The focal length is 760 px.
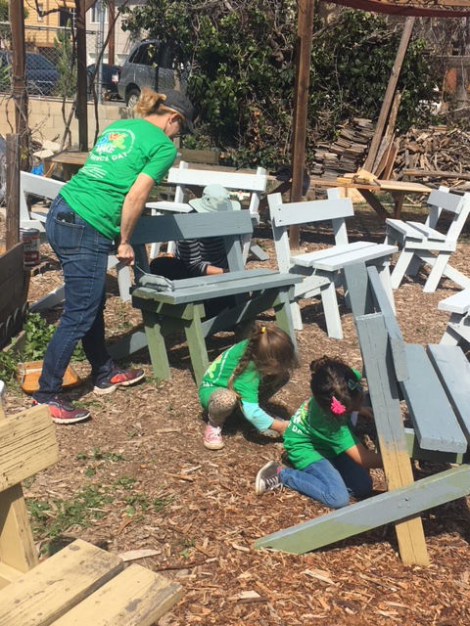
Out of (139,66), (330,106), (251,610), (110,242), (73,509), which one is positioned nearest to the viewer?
(251,610)

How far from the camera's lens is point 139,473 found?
3.85m

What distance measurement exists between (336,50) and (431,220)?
6.19 metres

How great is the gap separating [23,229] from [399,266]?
3764mm

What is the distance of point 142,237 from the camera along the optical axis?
16.4 feet

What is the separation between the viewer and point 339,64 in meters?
13.6

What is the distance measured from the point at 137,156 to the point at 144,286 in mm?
927

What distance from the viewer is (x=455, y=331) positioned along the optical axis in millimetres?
5020

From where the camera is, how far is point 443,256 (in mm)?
7762

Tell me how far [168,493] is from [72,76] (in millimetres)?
14997

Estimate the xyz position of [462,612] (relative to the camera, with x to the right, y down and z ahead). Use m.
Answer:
(0.90, 1.18, 3.00)

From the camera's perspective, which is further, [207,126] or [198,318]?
[207,126]

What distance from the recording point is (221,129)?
13.9 meters

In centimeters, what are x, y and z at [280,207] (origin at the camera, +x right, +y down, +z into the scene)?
(39, -91, 657)

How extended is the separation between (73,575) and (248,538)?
147cm

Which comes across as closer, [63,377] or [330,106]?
[63,377]

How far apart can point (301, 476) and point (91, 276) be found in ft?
5.28

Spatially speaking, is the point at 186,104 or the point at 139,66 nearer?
the point at 186,104

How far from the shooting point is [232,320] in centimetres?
545

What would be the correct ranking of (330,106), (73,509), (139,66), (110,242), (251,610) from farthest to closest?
1. (139,66)
2. (330,106)
3. (110,242)
4. (73,509)
5. (251,610)

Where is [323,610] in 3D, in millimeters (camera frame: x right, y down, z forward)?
(338, 1136, 2908)

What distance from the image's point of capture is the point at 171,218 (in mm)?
5223

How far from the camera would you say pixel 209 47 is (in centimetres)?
1337
